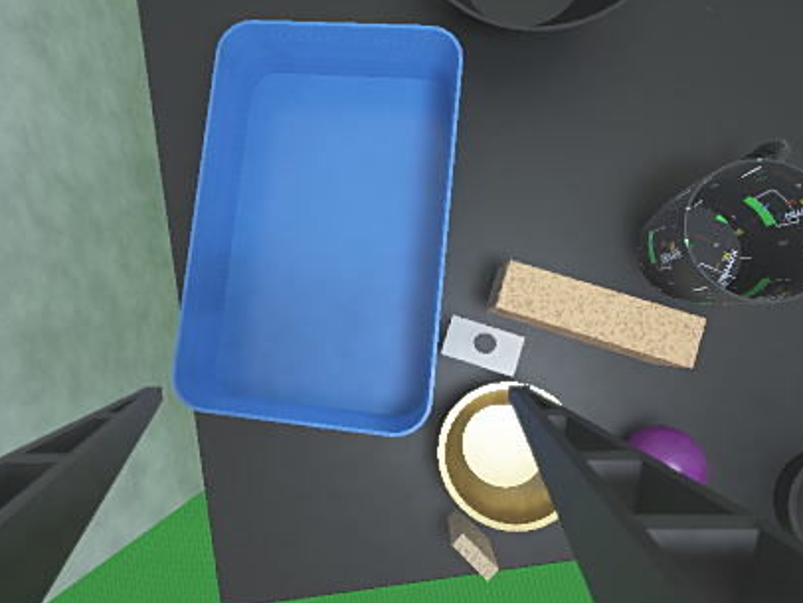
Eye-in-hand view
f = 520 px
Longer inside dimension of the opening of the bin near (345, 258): 12 inches
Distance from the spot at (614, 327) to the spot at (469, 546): 8 inches
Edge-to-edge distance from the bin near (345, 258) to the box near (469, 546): 3 inches
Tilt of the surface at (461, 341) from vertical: 90 deg
